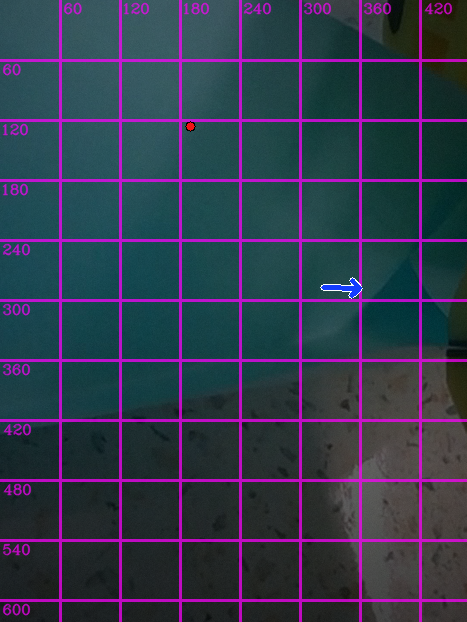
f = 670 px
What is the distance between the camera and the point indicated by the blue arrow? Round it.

13 cm

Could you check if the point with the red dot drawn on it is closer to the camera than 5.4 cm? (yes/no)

No

